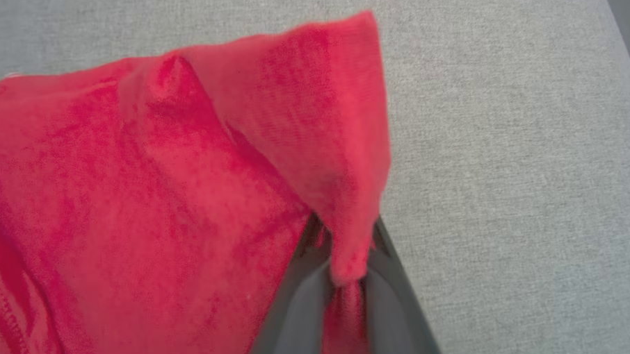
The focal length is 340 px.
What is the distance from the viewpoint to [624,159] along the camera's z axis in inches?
7.77

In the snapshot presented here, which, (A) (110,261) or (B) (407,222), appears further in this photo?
(B) (407,222)

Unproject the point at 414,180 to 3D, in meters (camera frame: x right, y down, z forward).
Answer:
(0.055, 0.002, 0.187)

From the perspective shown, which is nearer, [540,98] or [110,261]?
[110,261]

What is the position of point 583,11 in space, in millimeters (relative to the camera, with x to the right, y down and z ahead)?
(187, -116, 223)

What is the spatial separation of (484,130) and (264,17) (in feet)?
0.483

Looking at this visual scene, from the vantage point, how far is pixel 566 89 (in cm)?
20.6

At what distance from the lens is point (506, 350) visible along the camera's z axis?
0.171 m

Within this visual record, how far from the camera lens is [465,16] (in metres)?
0.213

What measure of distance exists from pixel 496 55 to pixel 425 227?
0.120 m

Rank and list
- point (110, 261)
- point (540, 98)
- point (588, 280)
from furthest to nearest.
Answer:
1. point (540, 98)
2. point (588, 280)
3. point (110, 261)

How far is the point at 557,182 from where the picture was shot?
19.2 cm

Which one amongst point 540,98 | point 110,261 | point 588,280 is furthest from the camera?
point 540,98

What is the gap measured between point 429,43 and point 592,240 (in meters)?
0.149

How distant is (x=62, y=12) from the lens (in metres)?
0.202

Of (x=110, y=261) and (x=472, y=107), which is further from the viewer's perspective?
(x=472, y=107)

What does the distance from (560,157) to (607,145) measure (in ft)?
0.117

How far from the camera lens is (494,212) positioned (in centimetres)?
18.6

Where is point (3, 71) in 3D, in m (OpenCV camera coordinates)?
(-0.176, -0.059, 0.193)

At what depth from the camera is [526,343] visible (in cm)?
17.2

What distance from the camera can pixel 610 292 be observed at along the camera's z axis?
17.9 centimetres

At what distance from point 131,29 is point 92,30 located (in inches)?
0.88

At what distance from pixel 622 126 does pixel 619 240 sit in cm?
7.3
